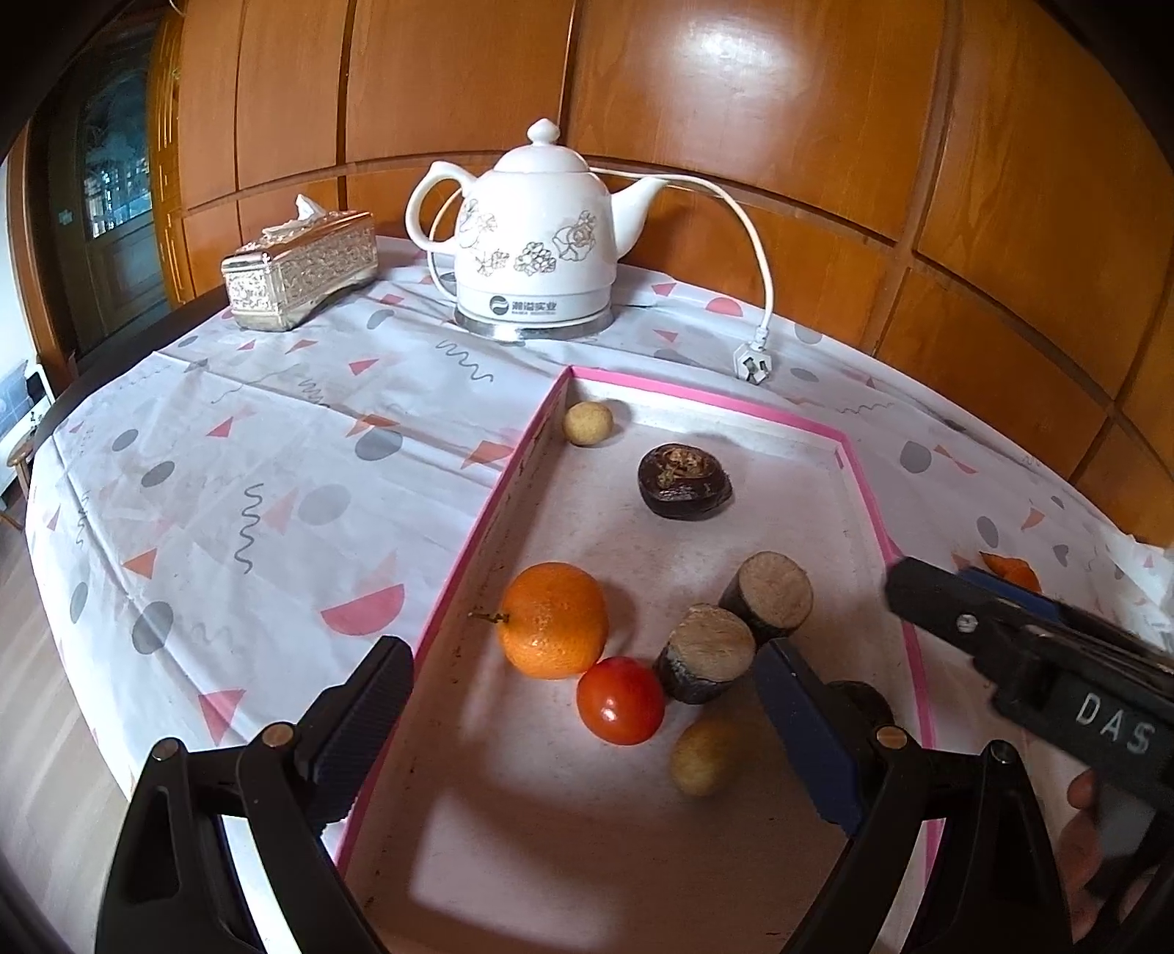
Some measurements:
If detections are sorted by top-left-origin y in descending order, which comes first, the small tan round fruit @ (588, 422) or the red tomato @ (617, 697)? The red tomato
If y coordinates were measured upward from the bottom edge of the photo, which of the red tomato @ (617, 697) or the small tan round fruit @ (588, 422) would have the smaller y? The red tomato
